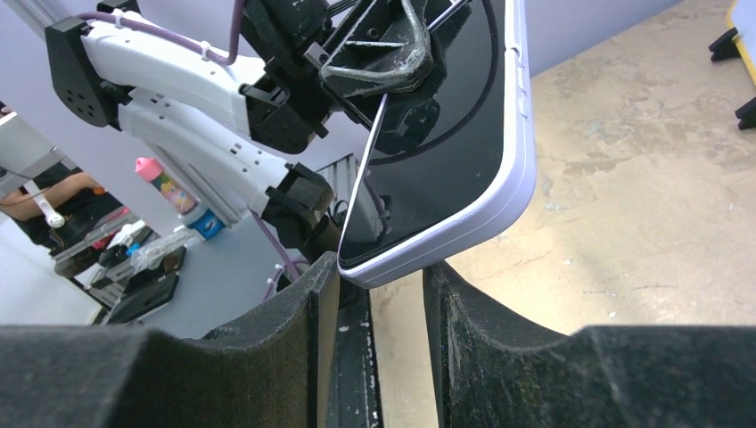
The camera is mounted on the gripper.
Are my finger tips less than 10 cm off from the phone?
=> Yes
